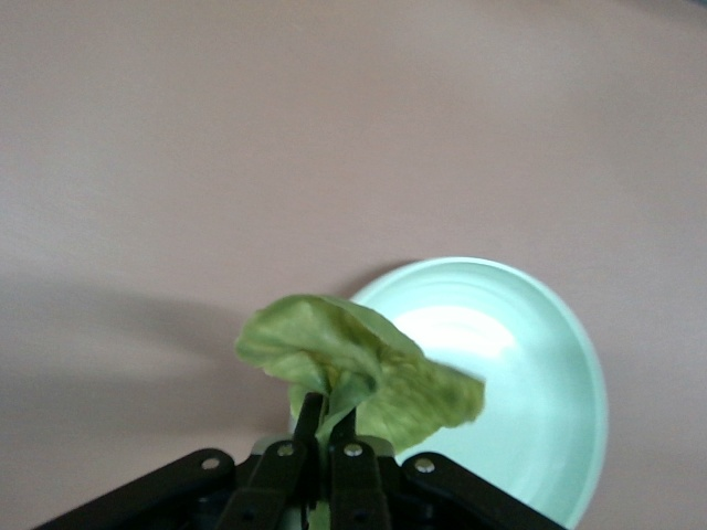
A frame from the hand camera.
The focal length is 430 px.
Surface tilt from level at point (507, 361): 3°
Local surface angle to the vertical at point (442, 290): 70°
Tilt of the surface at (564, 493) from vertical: 63°
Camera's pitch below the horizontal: 78°
